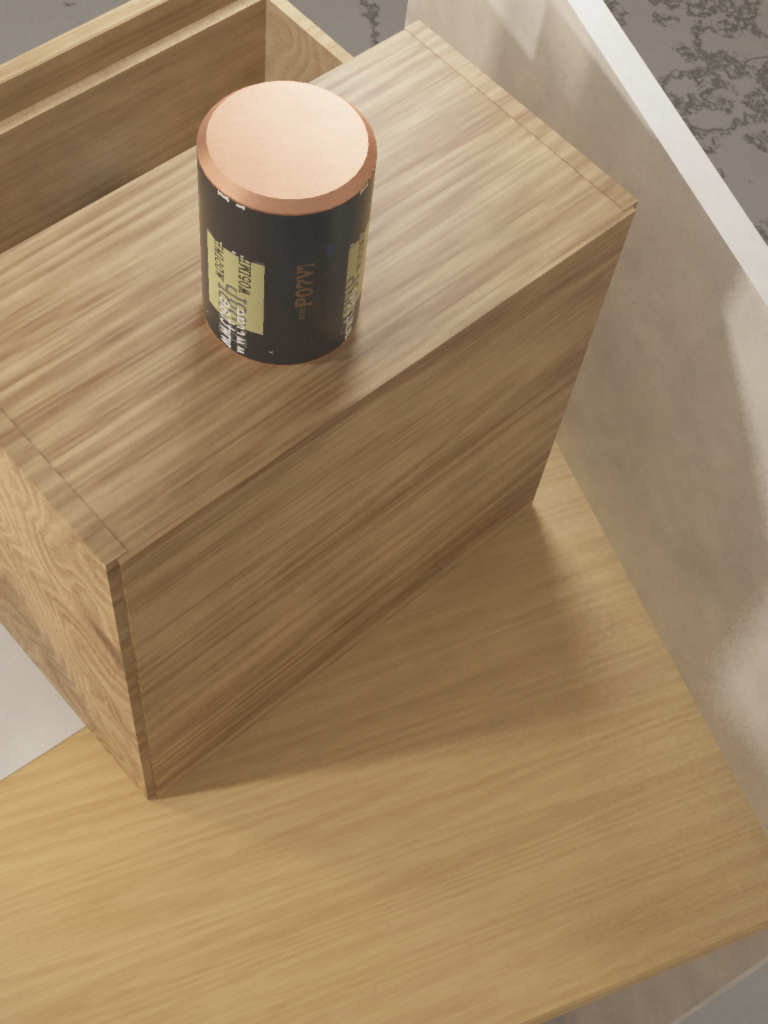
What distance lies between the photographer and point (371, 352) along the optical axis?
2.138ft

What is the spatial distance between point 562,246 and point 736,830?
0.398 m

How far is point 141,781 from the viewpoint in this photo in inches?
32.42

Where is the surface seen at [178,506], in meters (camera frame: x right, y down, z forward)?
(-0.089, -0.002, 0.601)

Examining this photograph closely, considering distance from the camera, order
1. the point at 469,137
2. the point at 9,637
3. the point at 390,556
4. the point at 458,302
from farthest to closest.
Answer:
the point at 9,637
the point at 390,556
the point at 469,137
the point at 458,302

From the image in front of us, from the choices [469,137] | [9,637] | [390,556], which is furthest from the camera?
[9,637]

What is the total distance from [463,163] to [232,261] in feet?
0.608

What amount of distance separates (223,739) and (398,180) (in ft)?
1.172

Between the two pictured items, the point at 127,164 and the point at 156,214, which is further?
the point at 127,164

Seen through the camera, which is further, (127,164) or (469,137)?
(127,164)

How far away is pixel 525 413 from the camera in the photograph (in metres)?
0.818

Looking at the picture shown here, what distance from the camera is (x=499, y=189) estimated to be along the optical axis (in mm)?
711

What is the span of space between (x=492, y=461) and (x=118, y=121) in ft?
0.976

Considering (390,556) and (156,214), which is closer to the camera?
(156,214)

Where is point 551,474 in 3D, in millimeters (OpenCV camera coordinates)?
(120, -27, 992)

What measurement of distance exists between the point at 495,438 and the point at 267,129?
11.51 inches

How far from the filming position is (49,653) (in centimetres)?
81.7

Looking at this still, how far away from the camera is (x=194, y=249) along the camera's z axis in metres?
0.673

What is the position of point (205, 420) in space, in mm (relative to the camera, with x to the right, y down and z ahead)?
(-80, -41, 624)

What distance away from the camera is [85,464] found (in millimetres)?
607

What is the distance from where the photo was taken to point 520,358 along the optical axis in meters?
0.747

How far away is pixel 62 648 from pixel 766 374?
40.9cm

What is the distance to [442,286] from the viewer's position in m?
0.675
